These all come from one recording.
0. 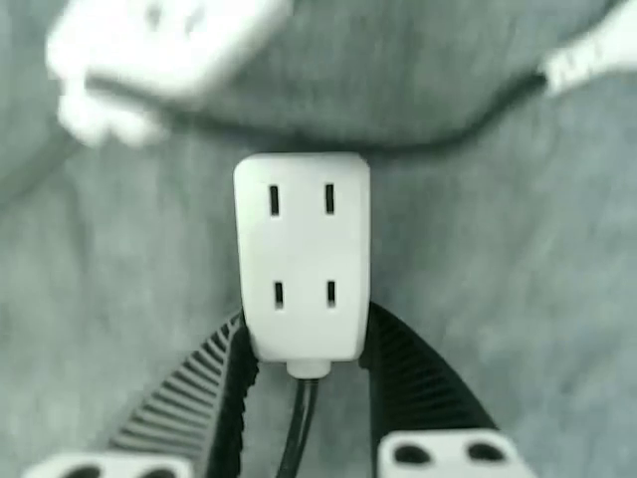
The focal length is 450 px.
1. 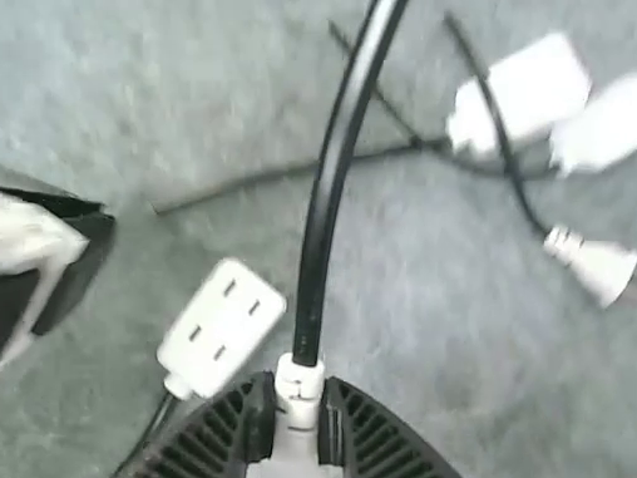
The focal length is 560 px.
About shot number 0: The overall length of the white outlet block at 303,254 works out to 4.9 centimetres.
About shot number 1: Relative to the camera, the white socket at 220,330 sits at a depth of 21.8 centimetres.
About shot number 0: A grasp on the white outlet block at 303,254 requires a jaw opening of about 3.0 centimetres.
